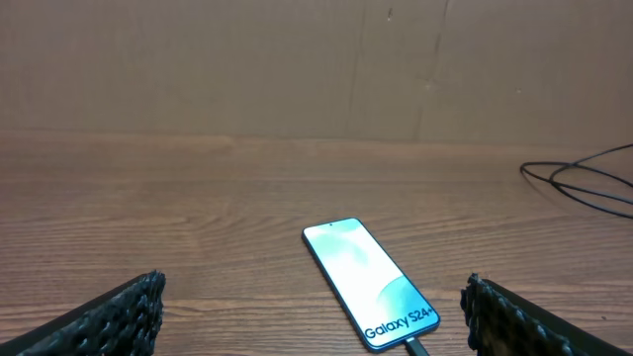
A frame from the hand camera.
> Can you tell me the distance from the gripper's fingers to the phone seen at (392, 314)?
around 0.213 m
